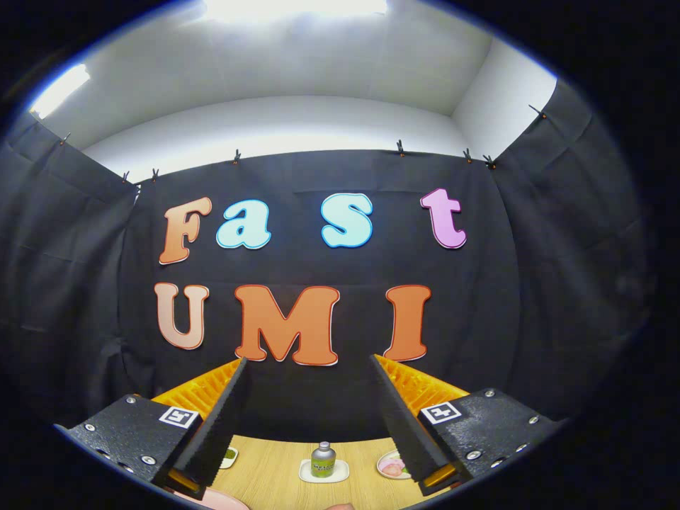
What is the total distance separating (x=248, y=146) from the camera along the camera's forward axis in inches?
45.37

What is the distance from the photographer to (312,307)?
0.688 meters

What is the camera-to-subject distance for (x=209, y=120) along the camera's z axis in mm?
1199

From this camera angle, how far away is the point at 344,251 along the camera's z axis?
0.752 metres

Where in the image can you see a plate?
(222, 501)

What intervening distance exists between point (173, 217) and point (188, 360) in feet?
2.225

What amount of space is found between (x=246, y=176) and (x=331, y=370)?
894 millimetres

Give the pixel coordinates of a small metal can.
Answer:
[323,459]

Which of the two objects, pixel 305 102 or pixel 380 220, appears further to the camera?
pixel 305 102

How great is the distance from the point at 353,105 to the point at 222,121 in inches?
36.86

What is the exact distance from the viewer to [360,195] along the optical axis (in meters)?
0.823

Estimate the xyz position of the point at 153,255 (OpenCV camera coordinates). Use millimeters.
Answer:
(-775, -8, 744)

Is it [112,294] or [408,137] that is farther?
[408,137]

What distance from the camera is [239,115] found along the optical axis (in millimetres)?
1229

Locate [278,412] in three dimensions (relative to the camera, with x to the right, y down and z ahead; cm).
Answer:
(-18.8, 61.3, 59.2)

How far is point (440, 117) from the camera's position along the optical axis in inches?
56.03

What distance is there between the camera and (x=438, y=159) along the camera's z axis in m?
0.907

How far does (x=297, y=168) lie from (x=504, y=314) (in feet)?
3.429
